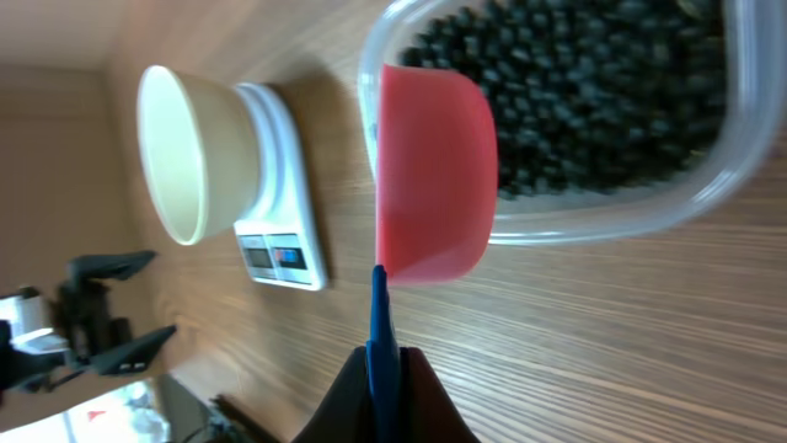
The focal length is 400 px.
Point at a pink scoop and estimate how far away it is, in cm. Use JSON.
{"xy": [435, 140], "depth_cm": 11.8}
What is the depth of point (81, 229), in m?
0.939
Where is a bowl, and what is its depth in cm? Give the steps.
Position in the image: (198, 140)
Endpoints: (184, 74), (215, 232)
Size in pixels = √((215 − 184)² + (232 − 74)²) = 161 px
Physical size ≈ 13.8 cm
Depth = focal length × physical size ÷ size in pixels = 400 × 13.8 ÷ 161 = 34.3 cm
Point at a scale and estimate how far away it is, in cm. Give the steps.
Position in the image: (274, 228)
Endpoints: (247, 84), (286, 285)
Size in pixels = √((286 − 247)² + (285 − 84)²) = 205 px
Physical size ≈ 21.3 cm
Depth = focal length × physical size ÷ size in pixels = 400 × 21.3 ÷ 205 = 41.6 cm
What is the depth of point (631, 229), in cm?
13.2
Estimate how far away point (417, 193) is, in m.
0.116
